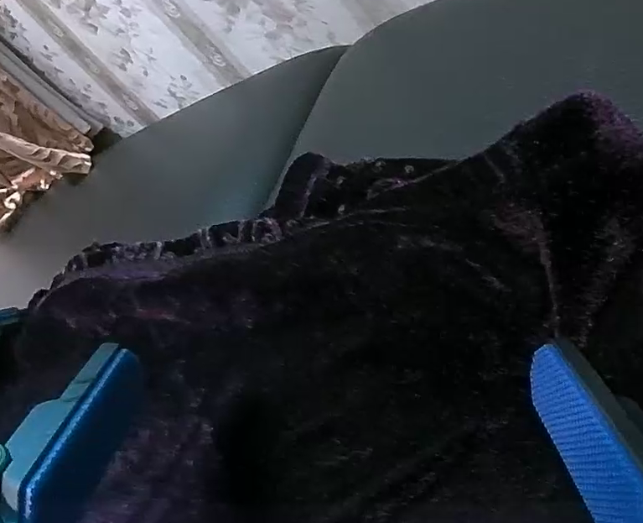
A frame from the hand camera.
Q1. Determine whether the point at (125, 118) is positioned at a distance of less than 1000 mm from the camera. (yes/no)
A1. Yes

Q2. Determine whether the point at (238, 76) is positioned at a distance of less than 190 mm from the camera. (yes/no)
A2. No

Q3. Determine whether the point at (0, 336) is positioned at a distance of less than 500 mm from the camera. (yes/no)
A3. Yes

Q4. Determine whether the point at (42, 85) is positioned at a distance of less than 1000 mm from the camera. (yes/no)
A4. Yes

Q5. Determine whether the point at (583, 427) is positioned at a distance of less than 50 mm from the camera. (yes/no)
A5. No

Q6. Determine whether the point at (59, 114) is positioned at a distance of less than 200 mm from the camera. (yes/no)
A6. No

